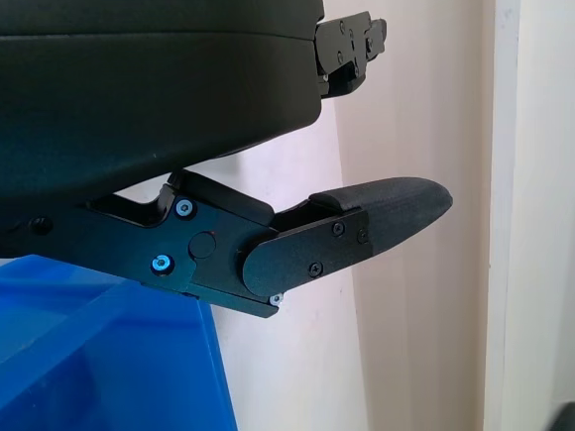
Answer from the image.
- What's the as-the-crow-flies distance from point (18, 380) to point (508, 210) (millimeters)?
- About 637 millimeters
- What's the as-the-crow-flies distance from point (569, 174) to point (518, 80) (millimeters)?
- About 166 millimeters
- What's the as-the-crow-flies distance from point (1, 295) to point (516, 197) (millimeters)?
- About 664 millimeters
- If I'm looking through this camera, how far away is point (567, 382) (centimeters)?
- About 69.6 centimeters
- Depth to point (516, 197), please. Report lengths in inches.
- About 24.0 inches
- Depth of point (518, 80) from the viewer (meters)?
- About 0.557 meters
